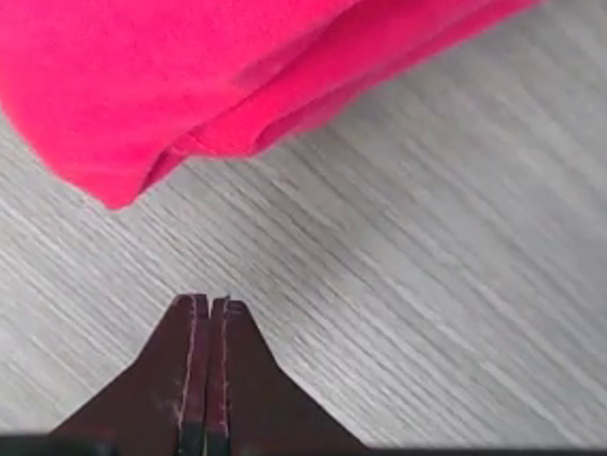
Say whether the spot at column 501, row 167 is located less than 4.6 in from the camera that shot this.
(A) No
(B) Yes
A
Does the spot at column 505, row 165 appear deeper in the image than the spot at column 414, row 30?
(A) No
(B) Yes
B
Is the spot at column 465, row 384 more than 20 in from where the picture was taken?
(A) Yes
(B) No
B
